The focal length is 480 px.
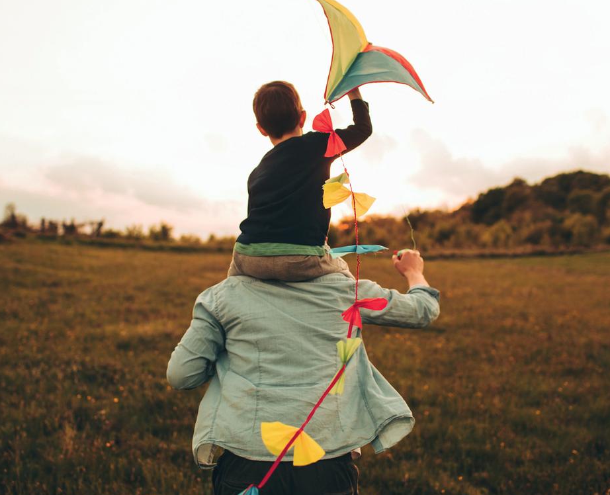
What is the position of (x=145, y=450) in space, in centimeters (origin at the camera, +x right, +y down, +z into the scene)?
(-135, 172, 411)

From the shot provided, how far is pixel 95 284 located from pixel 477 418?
983 cm

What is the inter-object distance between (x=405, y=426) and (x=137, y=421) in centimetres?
345

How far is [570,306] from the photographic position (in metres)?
11.8

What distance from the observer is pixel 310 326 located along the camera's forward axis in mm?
1902

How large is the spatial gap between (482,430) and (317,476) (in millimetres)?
3407

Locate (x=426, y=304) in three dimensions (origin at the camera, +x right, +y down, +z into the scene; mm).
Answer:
(542, 255, 2120)

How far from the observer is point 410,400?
5.38 metres

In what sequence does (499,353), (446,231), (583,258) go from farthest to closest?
(446,231), (583,258), (499,353)

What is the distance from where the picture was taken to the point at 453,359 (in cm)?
701

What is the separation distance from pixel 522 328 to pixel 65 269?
12.0 metres

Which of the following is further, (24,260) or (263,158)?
(24,260)

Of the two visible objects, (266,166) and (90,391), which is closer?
(266,166)

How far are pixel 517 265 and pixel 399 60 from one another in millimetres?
23295

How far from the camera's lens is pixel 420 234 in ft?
104

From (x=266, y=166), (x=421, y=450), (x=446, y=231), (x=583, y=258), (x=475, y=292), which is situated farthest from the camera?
(x=446, y=231)

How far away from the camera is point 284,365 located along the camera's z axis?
1885mm

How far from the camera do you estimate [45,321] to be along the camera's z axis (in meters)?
8.09

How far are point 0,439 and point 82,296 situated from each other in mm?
6576

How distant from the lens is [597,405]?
527cm

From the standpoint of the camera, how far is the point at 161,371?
5.96m

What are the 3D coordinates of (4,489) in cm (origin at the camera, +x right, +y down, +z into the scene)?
(-214, 172, 348)

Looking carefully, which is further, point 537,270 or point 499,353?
point 537,270
